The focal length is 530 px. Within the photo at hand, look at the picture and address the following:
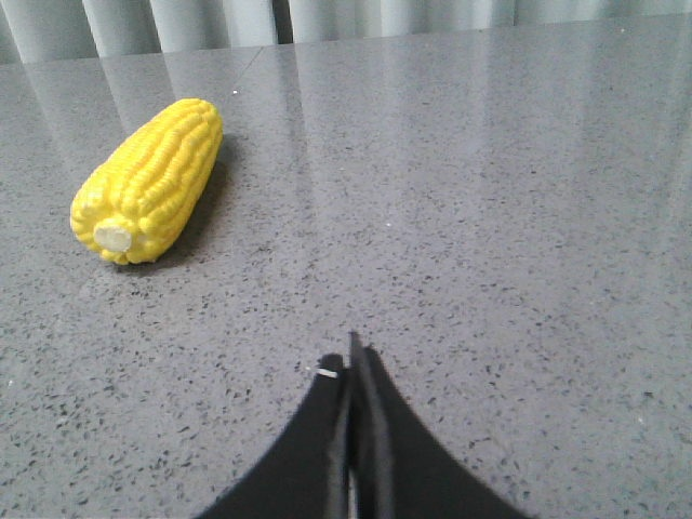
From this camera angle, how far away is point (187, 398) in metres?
0.19

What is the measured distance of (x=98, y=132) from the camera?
44.8 centimetres

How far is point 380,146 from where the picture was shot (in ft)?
1.23

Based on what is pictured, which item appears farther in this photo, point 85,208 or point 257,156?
point 257,156

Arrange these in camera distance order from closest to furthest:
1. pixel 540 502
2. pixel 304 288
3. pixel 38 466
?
pixel 540 502 < pixel 38 466 < pixel 304 288

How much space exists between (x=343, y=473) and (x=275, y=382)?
0.412ft

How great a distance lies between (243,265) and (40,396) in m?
0.10

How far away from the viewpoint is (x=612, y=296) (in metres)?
0.22

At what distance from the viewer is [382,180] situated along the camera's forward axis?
329 millimetres

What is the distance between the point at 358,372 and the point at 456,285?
0.461 feet

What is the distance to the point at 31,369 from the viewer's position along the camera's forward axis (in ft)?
0.69

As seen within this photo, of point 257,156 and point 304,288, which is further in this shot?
point 257,156

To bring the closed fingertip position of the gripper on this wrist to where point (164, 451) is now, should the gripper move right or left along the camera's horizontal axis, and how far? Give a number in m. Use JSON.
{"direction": "left", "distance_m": 0.060}

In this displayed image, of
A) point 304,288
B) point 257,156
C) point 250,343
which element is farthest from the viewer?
point 257,156

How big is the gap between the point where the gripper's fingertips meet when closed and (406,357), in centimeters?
8.6

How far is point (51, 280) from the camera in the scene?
0.26 meters

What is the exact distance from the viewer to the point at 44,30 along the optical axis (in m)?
0.70

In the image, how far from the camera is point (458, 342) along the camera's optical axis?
204 millimetres

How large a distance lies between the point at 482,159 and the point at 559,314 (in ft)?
0.50

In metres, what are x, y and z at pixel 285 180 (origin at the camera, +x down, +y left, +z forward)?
(-0.043, 0.036, 0.341)

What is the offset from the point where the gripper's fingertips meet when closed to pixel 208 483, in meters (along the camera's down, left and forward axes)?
(0.039, 0.043, 0.045)

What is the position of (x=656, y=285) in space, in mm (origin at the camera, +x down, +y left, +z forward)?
(16, -130, 222)

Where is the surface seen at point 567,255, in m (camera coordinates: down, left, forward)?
(0.004, -0.103, 0.245)

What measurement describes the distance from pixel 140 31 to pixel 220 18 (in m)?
0.11

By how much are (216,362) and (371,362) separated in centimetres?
11.5

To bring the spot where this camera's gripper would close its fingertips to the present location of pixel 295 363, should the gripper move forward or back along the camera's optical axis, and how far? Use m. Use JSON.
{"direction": "forward", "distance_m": 0.085}

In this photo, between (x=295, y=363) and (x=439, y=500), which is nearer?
(x=439, y=500)
